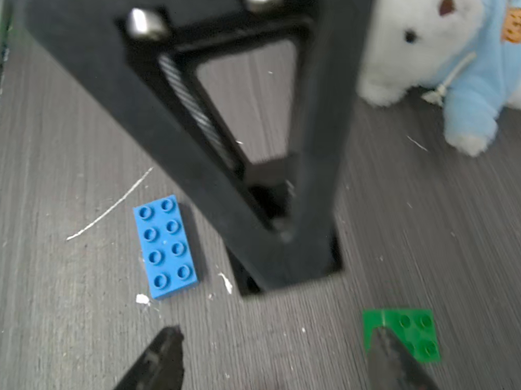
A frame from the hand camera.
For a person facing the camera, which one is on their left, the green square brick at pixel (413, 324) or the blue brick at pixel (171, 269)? The green square brick
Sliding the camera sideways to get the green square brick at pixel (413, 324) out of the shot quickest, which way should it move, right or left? Left
